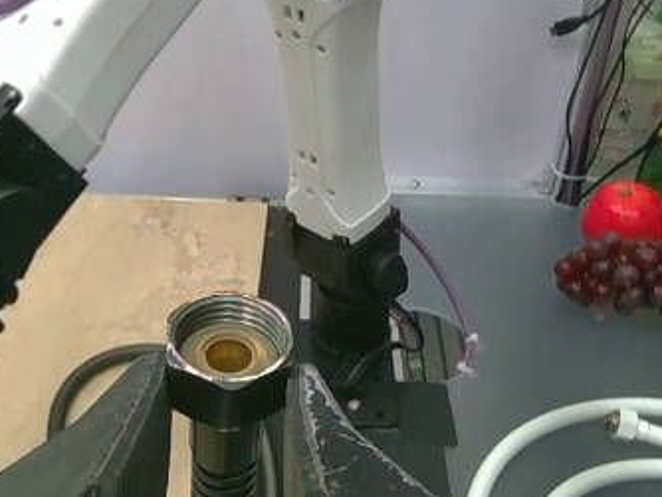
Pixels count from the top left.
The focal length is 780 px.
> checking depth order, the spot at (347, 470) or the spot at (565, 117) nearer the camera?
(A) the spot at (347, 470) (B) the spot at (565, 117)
A
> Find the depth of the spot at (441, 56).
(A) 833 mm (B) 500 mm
A
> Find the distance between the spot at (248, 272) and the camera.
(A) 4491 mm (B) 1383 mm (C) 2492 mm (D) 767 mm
D
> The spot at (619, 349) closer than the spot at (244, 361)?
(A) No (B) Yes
A
